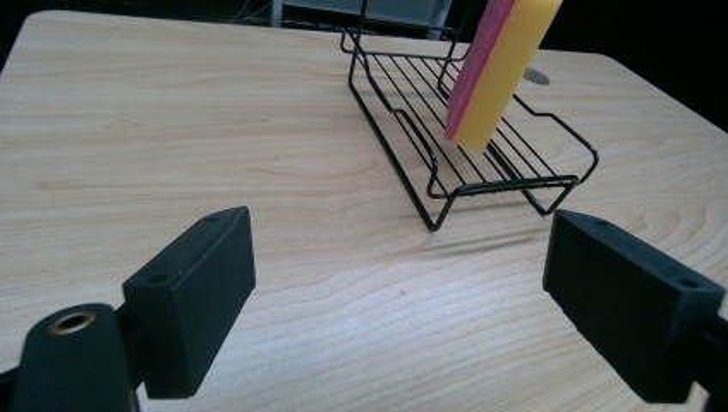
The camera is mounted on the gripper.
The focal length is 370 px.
**From where this photo was taken, how far away is the rack at (481, 162)? Reply in plain English.**
332 mm.

**From where this photo was taken, how far away is the sponge at (502, 69)? Reply in plain English.**
230 mm.

**From where this photo was taken, how far away is pixel (100, 143)? Reply in plain English.**
245 mm.

**From where this photo was taken, how far away is pixel (564, 349)? Reply in plain English.**
218 mm.

**From where this photo was taken, how far away is pixel (169, 127)? Reply in plain English.**
270 mm.

**From where this photo was taken, how far away is pixel (433, 236)? Reply in plain English.**
257 mm.

**does the camera sit more than 1000 mm from pixel (637, 102)**
No

**distance from camera to pixel (208, 170)? Reply in plain English.**
Approximately 251 mm.

